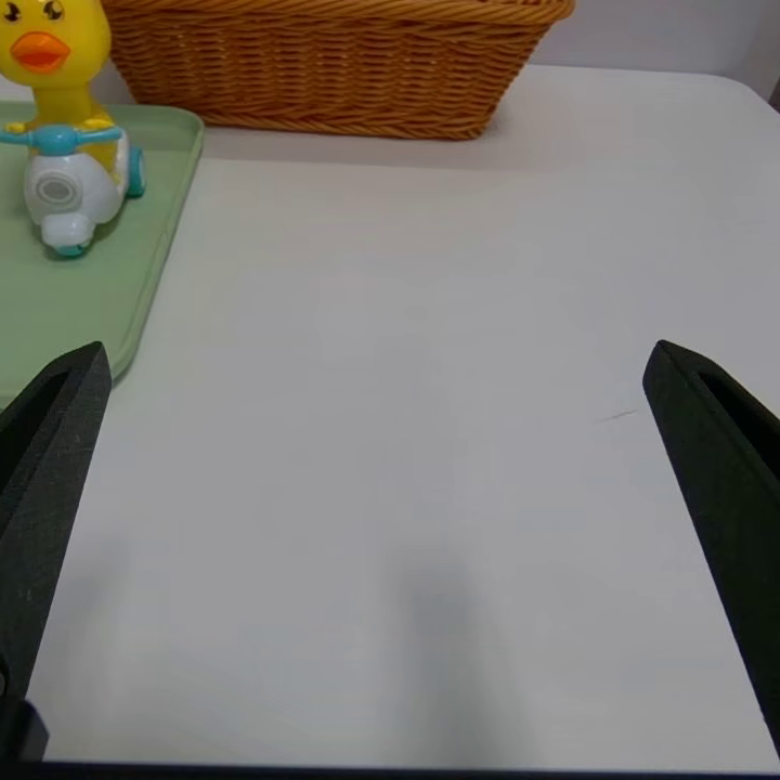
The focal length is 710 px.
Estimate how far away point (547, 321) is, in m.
0.313
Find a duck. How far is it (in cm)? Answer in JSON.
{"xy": [46, 34], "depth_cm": 28.1}
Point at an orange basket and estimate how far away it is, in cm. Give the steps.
Pixel: (398, 68)
Edge pixels: (119, 69), (519, 69)
Span in pixels = 519 - 119 = 400 px
Physical span ≈ 23.9 cm
Depth = focal length * physical span / span in pixels = 710 * 23.9 / 400 = 42.4 cm
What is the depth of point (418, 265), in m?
0.343
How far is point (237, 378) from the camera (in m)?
0.278
